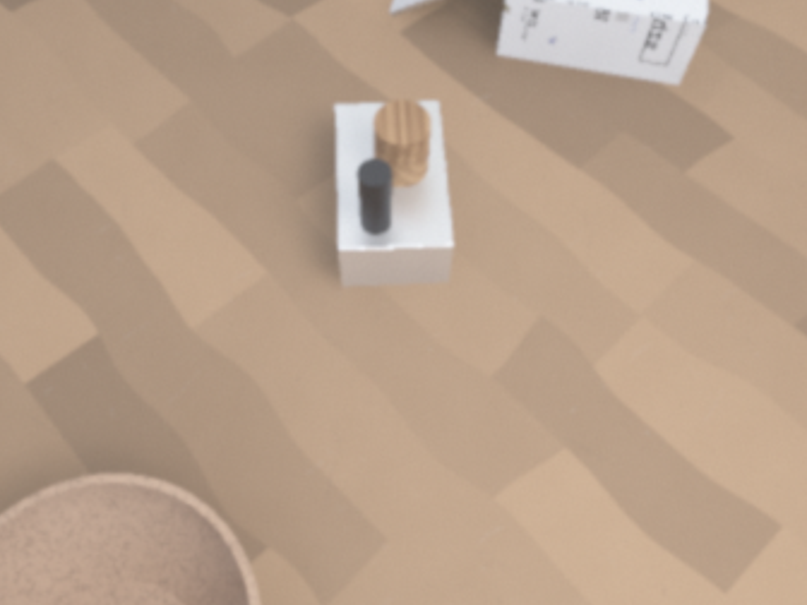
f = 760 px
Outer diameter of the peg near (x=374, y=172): 15 mm
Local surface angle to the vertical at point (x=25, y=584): 37 degrees
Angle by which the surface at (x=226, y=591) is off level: 57 degrees
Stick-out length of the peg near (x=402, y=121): 32 mm
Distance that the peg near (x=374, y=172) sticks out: 38 mm
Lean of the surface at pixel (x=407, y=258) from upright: 2 degrees
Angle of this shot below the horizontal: 62 degrees
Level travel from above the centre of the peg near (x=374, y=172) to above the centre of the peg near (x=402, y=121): 36 mm
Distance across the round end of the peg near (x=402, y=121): 27 mm
